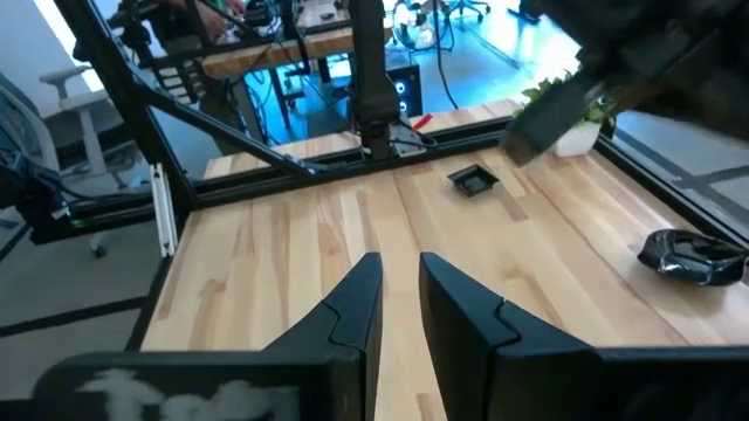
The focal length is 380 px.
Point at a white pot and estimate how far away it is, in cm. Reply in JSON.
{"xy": [574, 145], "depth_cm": 62.7}
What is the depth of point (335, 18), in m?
1.60
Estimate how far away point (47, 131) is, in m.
1.69
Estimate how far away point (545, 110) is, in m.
0.18
